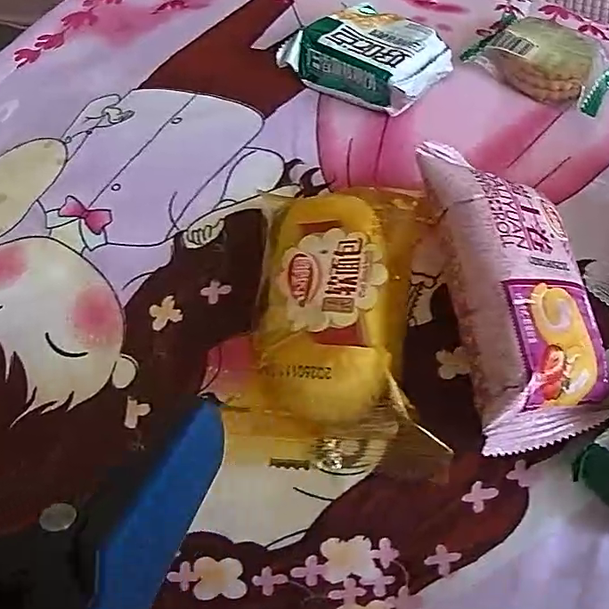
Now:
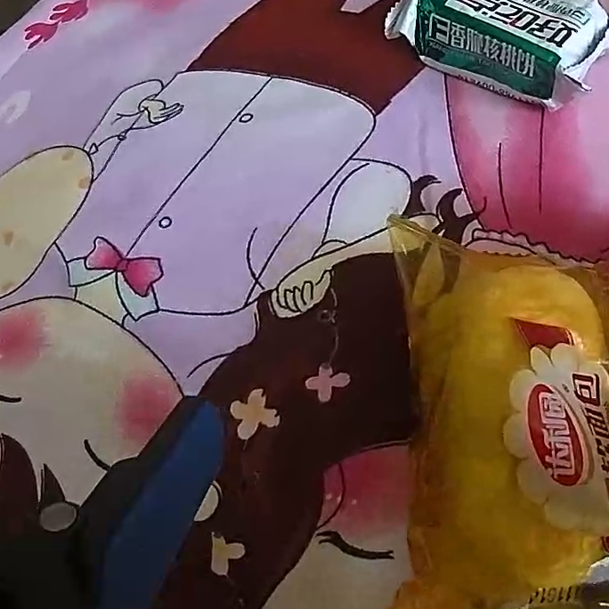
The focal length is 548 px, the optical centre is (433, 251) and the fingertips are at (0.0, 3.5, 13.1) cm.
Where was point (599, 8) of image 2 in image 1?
[437, 40]
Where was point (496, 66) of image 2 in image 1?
[352, 84]
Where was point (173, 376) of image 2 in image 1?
[112, 288]
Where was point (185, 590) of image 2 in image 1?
[103, 438]
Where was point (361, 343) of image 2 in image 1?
[239, 265]
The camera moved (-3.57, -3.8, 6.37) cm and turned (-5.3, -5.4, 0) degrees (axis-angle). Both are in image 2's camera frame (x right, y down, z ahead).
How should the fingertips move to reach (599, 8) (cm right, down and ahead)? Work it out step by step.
Same point in image 1: (437, 40)
Lens distortion: too large to triangulate
Depth ≈ 18.0 cm
Right of the camera ≈ 6.1 cm
Down from the camera ≈ -8.9 cm
Offset = (right, down, depth) − fingertips = (6.1, -8.9, 18.0) − (0.0, 3.5, 13.1) = (6.1, -12.4, 4.9) cm
Would the fingertips close on that exact spot? no
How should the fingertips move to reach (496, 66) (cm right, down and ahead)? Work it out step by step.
Same point in image 1: (352, 84)
Lens distortion: too large to triangulate
Depth ≈ 17.3 cm
Right of the camera ≈ 2.1 cm
Down from the camera ≈ -6.1 cm
Offset = (right, down, depth) − fingertips = (2.1, -6.1, 17.3) − (0.0, 3.5, 13.1) = (2.1, -9.6, 4.2) cm
Would the fingertips close on that exact spot? no
